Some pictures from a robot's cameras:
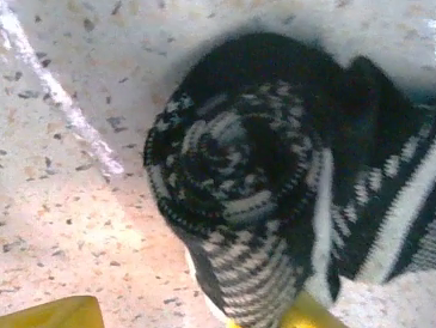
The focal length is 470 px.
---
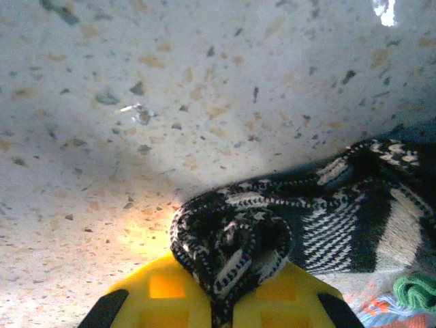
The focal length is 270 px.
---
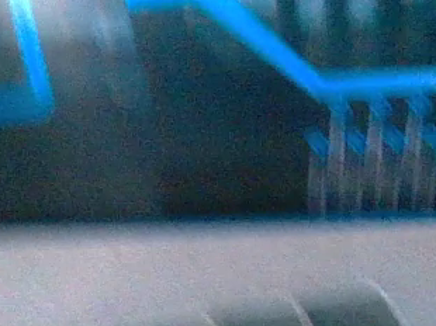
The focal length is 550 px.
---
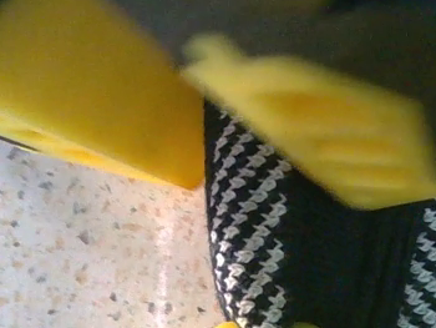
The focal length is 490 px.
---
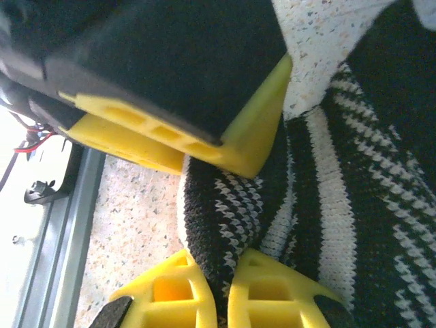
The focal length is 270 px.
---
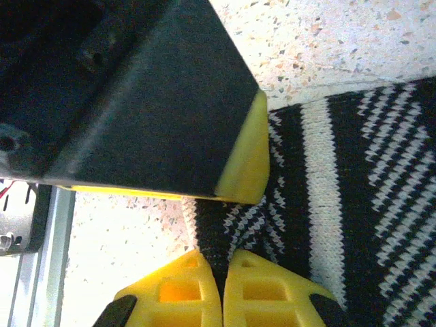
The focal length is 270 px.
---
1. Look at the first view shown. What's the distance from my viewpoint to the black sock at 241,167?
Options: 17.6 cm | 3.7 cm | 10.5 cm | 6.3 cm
10.5 cm
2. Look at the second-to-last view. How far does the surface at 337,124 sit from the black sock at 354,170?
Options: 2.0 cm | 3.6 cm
2.0 cm
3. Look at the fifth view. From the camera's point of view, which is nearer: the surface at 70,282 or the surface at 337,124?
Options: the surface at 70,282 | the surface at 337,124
the surface at 337,124
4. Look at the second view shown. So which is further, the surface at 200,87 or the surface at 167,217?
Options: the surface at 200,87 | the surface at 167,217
the surface at 167,217
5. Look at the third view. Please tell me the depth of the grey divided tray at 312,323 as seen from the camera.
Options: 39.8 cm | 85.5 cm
39.8 cm
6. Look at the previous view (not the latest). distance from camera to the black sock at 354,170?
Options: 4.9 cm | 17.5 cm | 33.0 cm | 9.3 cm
9.3 cm
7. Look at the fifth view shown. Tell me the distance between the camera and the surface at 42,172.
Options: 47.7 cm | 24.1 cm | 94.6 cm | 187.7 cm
24.1 cm
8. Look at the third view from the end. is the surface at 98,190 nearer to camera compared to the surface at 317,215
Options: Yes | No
No
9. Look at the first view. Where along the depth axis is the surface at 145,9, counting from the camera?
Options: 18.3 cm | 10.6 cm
10.6 cm
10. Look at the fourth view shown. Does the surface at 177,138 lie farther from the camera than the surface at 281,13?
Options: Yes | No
Yes
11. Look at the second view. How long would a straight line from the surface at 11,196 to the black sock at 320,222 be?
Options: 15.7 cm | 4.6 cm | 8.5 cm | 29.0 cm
8.5 cm
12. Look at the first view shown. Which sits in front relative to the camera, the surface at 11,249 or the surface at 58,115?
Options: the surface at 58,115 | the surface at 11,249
the surface at 58,115
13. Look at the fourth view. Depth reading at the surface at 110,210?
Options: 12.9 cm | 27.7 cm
12.9 cm
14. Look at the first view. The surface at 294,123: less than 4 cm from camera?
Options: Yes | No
No
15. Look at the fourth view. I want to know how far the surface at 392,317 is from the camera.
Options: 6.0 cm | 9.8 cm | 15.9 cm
9.8 cm
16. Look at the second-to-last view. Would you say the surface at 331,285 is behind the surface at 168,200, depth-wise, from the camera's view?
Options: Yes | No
No
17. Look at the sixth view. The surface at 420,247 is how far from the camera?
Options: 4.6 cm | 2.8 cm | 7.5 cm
7.5 cm
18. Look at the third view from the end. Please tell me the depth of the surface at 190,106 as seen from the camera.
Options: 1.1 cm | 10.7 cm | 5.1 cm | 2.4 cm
10.7 cm
